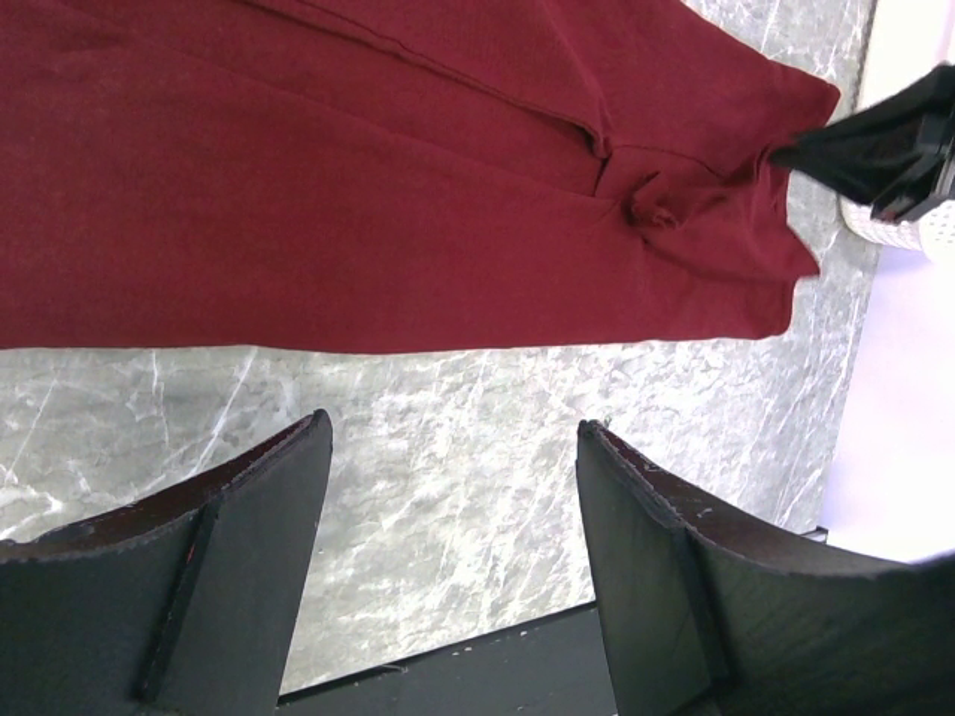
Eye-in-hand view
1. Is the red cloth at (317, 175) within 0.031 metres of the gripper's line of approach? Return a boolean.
False
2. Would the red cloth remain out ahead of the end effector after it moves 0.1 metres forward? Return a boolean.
True
